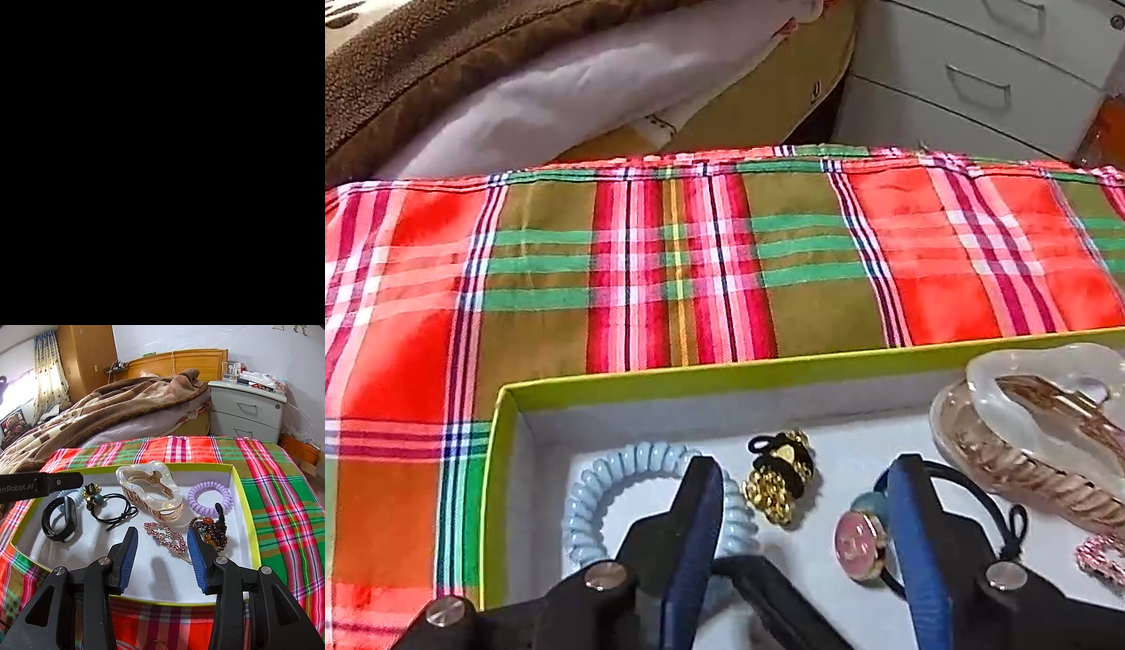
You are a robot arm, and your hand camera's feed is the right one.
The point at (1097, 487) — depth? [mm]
Somewhere near 134 mm.
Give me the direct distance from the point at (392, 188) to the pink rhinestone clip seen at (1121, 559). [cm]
~34.1 cm
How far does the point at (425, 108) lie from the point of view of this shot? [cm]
The point at (425, 108) sits about 31.2 cm away.
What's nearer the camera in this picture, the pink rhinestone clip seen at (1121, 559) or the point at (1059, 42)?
Pretty sure it's the pink rhinestone clip seen at (1121, 559).
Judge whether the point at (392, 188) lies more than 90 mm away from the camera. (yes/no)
yes
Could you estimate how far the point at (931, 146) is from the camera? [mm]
The camera is 806 mm from the point at (931, 146).
